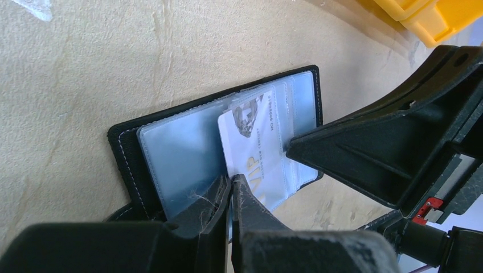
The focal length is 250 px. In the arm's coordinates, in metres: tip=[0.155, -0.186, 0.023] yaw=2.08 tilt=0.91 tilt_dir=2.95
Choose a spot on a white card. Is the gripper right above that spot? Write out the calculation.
White card: at (249, 122)
Spot straight below the gripper: (217, 173)
Gap right in the image ≈ 0.016 m
Gap up in the image ≈ 0.033 m
Image right, in the arm's axes = (cos(yaw), sin(yaw)) = (cos(2.08), sin(2.08)) = (-0.487, 0.873)
Image up, in the arm's axes = (-sin(yaw), cos(yaw)) = (-0.873, -0.487)
Move = gap right · image right + gap up · image up = 0.016 · (-0.487, 0.873) + 0.033 · (-0.873, -0.487) = (-0.037, -0.002) m
New position = tip + move = (0.155, -0.186) + (-0.037, -0.002) = (0.118, -0.188) m
Distance to move = √((-0.037)² + (-0.002)²) = 0.037 m
Lined up (within 0.02 m)? 0.037 ≥ 0.02, so no
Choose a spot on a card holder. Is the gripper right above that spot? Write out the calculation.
Card holder: at (144, 207)
Spot straight below the gripper: (217, 173)
Gap right in the image ≈ -0.049 m
Gap up in the image ≈ -0.008 m
Image right, in the arm's axes = (cos(yaw), sin(yaw)) = (cos(2.08), sin(2.08)) = (-0.487, 0.873)
Image up, in the arm's axes = (-sin(yaw), cos(yaw)) = (-0.873, -0.487)
Move = gap right · image right + gap up · image up = -0.049 · (-0.487, 0.873) + (-0.008) · (-0.873, -0.487) = (0.031, -0.039) m
New position = tip + move = (0.155, -0.186) + (0.031, -0.039) = (0.186, -0.225) m
Distance to move = √(0.031² + (-0.039)²) = 0.050 m
Lined up (within 0.02 m)? 0.050 ≥ 0.02, so no
